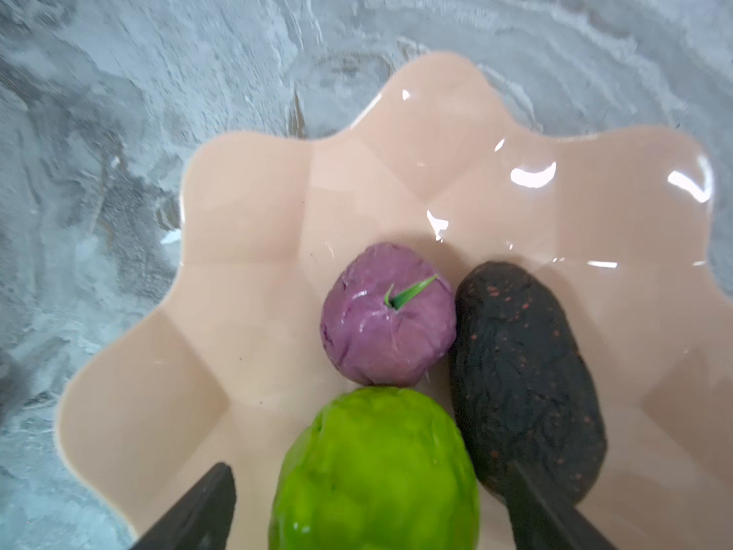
(1) If the gripper's fingertips can travel only 1.3 in, is the purple fruit at (389,317) out of reach?
Solution: Yes
(2) To get to the purple fruit at (389,317), does the lime-green lumpy fruit at (376,505) need to travel up or down in the frame?
Solution: Up
